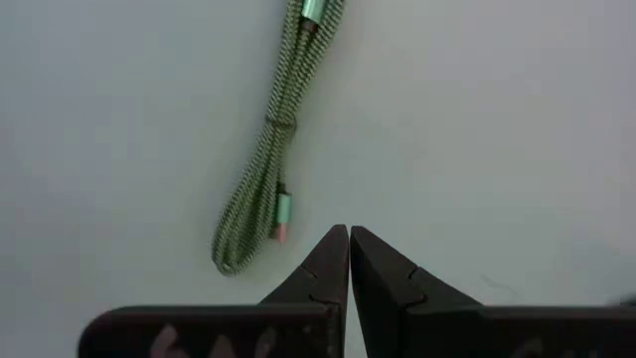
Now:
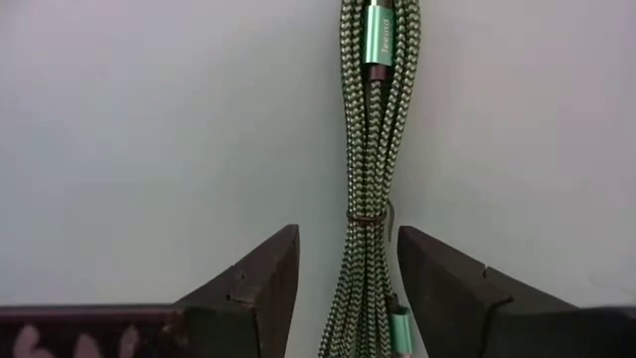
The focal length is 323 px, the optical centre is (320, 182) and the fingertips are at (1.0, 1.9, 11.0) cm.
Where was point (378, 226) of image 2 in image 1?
[284, 132]
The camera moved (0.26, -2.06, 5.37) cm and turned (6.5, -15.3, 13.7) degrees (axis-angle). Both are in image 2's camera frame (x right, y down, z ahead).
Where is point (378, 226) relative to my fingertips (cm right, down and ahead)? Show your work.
In image 1: (284, 132)
Lens distortion: small
Without the rotation = (284, 132) rotated by (-6.5, 15.3, -13.7) degrees = (364, 168)
Disparity in y = 168 - 226 = -58 px
Pixels from centre = 168 - 182 = -14 px
Depth = (focal length × move down - pixels from centre × move ahead) / disparity = (323 × (-2.06) - (-14) × 5.37) / (-58) = (-665.38 - (-75.18)) / (-58) = -590.2 / (-58) = 10.2 cm
Right of the camera = (x - centre x) × depth / focal length = (378 - 320) × 10.2 / 323 = 1.8 cm
Down from the camera = (y - centre y) × depth / focal length = (226 - 182) × 10.2 / 323 = 1.4 cm
Offset = (right, down, depth) - fingertips = (1.8, 1.4, 10.2) - (1.0, 1.9, 11.0) = (0.8, -0.5, -0.8) cm
Between the fingers? yes
